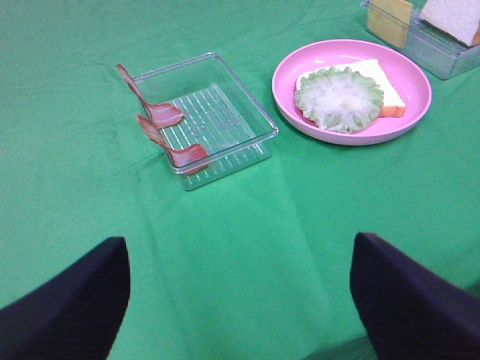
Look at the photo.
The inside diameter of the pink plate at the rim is 0.20m.
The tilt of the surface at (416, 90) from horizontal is 42°.
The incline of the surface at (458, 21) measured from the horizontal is 80°.
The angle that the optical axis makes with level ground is 52°.
